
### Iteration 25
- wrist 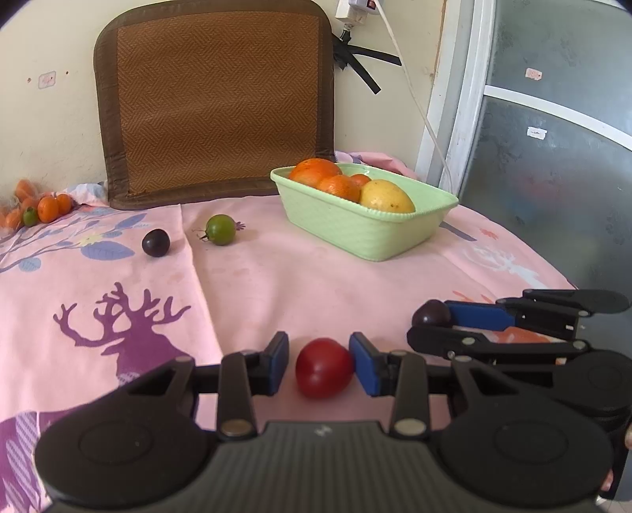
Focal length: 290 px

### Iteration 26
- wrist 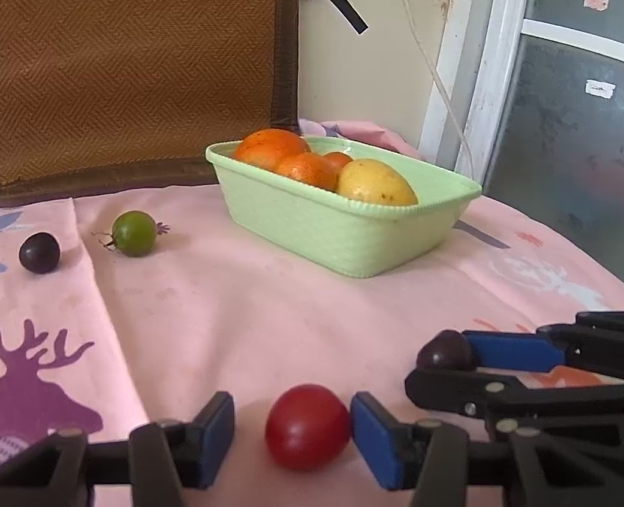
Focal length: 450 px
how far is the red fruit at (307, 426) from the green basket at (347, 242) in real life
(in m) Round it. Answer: 0.15
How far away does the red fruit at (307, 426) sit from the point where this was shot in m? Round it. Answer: 0.13
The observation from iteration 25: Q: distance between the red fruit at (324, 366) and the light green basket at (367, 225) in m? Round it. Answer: 0.14
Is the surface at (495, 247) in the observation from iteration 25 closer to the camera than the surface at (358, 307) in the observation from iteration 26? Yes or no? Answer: no
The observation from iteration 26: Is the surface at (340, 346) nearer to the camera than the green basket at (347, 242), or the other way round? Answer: surface at (340, 346)
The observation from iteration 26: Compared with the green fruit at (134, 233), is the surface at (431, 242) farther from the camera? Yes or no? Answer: yes
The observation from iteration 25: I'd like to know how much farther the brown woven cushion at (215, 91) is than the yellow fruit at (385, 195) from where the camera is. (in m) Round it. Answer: 0.11
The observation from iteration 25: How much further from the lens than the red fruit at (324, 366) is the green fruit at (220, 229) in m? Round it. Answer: 0.12
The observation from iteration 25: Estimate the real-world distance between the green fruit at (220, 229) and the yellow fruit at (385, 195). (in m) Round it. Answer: 0.15
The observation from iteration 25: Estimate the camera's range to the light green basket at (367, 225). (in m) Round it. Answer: 0.24
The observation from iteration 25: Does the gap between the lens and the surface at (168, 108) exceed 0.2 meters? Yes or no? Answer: yes
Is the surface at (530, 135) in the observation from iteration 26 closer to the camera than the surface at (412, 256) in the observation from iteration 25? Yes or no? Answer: no
